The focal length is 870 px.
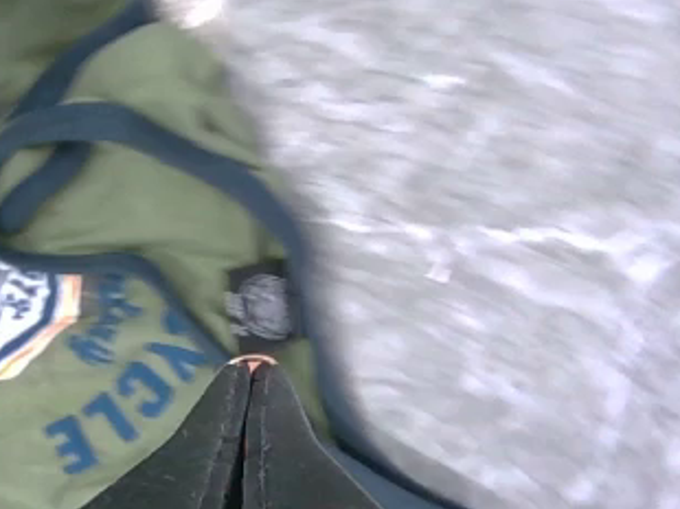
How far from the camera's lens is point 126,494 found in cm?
8.7

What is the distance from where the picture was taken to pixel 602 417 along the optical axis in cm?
39.7

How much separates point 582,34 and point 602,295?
114 mm

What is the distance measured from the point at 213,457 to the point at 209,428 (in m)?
0.01

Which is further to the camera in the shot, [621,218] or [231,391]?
[621,218]

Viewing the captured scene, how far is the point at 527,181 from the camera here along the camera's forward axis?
0.38 metres

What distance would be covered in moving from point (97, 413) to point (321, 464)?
0.31 m

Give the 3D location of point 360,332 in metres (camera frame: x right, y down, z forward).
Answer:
(0.009, 0.035, 0.392)

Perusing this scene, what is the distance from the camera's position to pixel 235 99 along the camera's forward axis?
0.38m

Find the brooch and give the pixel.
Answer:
(248, 367)

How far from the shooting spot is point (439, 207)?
386 mm

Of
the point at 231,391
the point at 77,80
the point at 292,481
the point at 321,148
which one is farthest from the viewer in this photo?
the point at 321,148

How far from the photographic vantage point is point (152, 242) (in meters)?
0.37

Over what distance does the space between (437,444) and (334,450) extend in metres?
0.05

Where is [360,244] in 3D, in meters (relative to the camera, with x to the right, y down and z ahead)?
(0.009, -0.004, 0.387)

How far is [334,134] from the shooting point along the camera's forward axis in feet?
1.25

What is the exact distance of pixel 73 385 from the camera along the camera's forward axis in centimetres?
38.2

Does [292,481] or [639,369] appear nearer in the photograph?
[292,481]
